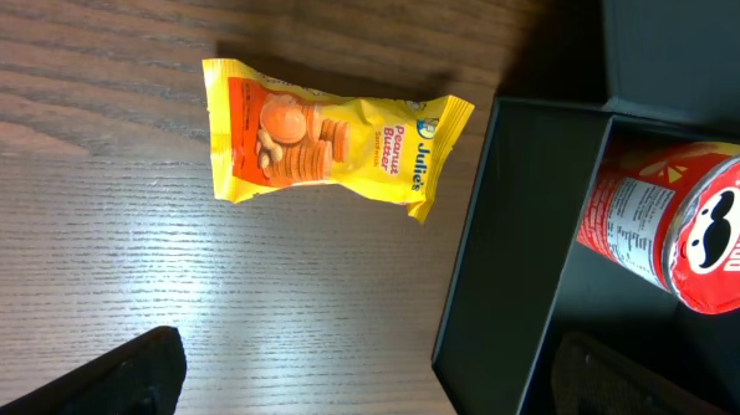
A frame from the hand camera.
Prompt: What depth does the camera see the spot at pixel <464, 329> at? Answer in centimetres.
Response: 24.3 cm

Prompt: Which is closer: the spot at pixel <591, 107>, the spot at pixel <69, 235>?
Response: The spot at pixel <591, 107>

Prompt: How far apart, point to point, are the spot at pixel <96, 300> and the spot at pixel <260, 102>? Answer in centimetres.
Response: 13.9 cm

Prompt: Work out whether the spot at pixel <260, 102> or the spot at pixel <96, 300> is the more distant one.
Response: The spot at pixel <96, 300>

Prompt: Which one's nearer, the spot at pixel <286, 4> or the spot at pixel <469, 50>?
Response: The spot at pixel <286, 4>

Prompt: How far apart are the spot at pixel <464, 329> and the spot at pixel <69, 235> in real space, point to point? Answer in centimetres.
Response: 21.9 cm

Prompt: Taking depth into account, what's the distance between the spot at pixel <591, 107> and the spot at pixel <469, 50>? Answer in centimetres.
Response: 7.7 cm

